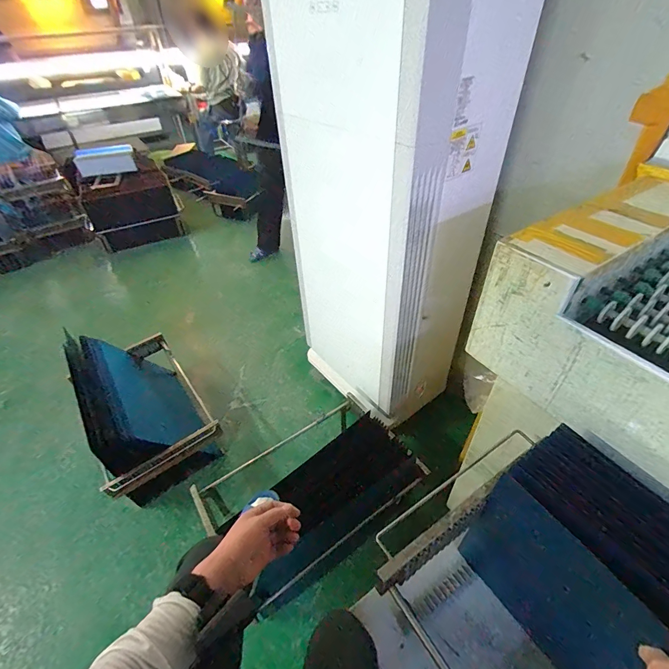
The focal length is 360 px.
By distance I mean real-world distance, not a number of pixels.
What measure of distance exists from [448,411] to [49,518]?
1634 mm

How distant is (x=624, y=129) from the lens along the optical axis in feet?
2.903

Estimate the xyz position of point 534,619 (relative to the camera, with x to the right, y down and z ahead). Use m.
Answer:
(0.375, 0.534, 0.674)

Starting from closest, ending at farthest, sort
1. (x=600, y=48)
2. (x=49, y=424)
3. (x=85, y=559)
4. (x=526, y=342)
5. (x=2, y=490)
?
(x=526, y=342)
(x=600, y=48)
(x=85, y=559)
(x=2, y=490)
(x=49, y=424)

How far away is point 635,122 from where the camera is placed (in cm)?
86.4

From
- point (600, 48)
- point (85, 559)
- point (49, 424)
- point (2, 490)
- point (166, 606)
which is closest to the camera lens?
point (166, 606)

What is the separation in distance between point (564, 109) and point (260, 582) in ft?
4.972

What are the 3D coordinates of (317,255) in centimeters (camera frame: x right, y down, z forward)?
(-6.8, -31.4, 143.5)

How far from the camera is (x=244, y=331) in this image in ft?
7.189

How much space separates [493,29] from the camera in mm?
714

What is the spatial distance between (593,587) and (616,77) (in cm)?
111.8

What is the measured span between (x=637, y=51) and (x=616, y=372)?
80.4 centimetres

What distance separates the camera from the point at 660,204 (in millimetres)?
709

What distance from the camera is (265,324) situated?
2194 mm

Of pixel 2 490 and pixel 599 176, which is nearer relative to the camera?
pixel 599 176

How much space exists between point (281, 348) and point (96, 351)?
34.56 inches

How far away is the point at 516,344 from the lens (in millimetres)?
665

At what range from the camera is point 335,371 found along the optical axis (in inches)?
66.59

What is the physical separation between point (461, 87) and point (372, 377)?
109.1cm

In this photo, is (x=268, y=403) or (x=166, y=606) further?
(x=268, y=403)

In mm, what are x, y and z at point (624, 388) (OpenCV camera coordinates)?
(426, 80, 529)

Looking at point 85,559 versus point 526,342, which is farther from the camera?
point 85,559

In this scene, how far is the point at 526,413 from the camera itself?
0.706 metres
